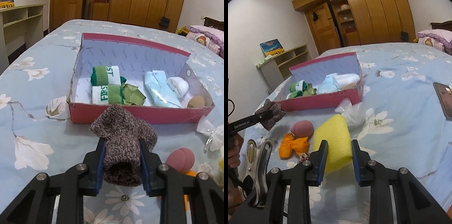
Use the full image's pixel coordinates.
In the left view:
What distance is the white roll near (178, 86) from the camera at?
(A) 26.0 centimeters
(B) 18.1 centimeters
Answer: (A)
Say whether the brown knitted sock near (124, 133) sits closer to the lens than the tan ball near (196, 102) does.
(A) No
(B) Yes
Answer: (B)
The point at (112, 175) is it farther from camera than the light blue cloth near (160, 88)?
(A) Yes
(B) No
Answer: (B)
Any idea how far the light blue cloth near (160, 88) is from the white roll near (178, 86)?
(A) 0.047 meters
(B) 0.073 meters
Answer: (A)
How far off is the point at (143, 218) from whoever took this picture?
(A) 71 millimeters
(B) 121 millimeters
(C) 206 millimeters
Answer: (B)
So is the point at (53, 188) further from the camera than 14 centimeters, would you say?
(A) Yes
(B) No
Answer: (B)
